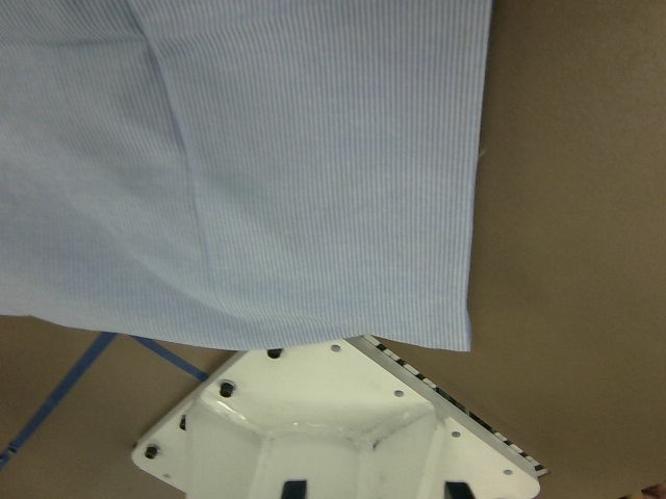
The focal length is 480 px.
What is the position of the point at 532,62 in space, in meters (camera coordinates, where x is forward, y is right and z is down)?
(0.213, 0.088, -0.082)

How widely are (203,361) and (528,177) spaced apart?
0.868 ft

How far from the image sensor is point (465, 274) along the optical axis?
0.279 m

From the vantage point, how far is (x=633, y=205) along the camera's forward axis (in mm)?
249

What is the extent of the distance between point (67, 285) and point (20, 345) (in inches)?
4.19

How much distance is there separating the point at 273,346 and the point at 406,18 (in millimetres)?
221

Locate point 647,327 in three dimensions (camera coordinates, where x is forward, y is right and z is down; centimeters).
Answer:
(29.7, 19.4, 5.0)

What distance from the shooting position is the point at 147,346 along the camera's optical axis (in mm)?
362

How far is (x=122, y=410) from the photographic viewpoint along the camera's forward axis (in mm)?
417

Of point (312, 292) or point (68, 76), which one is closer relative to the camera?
point (68, 76)

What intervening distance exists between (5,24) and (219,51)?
106 mm

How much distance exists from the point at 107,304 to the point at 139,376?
89 mm

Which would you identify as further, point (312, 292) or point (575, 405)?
point (575, 405)

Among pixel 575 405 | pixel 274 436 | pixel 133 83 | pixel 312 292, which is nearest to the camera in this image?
pixel 133 83

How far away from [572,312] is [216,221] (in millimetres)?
221

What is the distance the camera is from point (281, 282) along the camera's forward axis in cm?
28.9

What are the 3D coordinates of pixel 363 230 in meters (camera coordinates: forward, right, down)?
(0.267, 0.016, -0.010)

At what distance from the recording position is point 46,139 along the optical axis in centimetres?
26.4

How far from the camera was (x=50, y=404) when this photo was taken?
42.5cm

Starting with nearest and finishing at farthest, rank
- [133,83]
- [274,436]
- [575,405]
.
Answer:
[133,83] < [575,405] < [274,436]

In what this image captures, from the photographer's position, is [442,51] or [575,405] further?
[575,405]

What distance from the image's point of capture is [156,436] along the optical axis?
0.419 m

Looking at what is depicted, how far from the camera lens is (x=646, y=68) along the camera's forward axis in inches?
8.27
